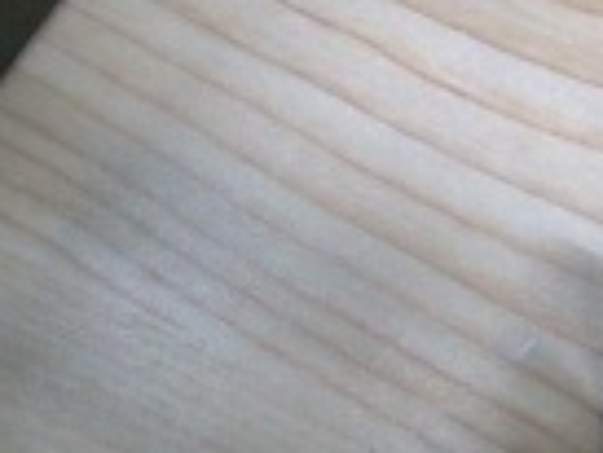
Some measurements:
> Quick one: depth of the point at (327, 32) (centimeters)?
I'd estimate 12.9 centimeters.
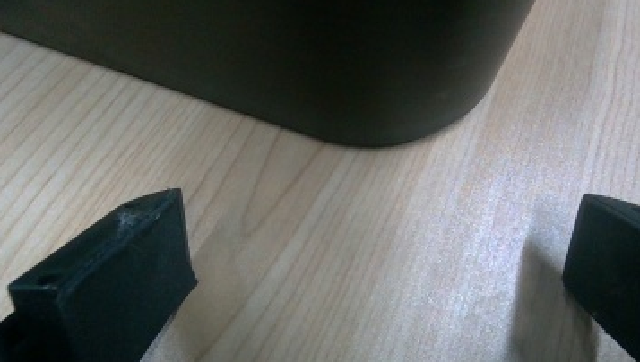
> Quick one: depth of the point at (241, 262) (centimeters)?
I'd estimate 9.7 centimeters.
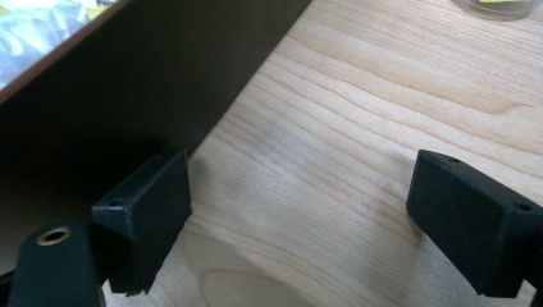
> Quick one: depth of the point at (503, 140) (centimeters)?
I'd estimate 11.3 centimeters.
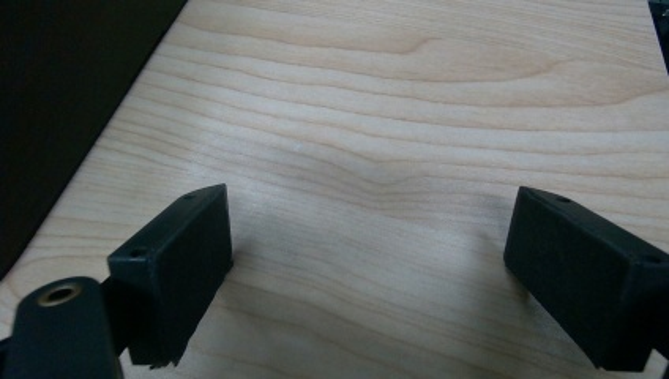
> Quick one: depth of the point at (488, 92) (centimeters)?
I'd estimate 12.9 centimeters.
